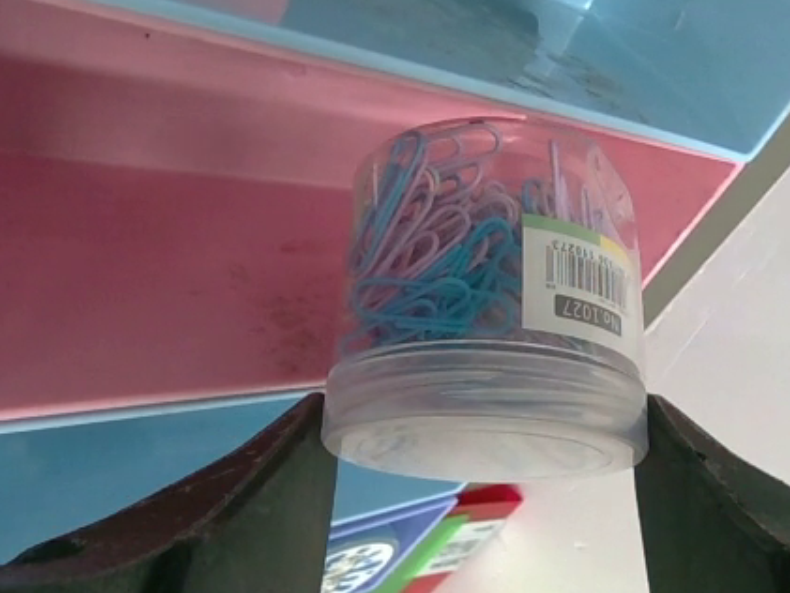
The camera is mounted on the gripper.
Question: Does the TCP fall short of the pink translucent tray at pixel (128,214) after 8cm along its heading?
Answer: no

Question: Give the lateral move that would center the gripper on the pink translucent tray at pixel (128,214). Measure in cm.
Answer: left: 7.9cm

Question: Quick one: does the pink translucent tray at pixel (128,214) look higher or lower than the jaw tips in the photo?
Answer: higher

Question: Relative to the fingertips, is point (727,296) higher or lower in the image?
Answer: higher

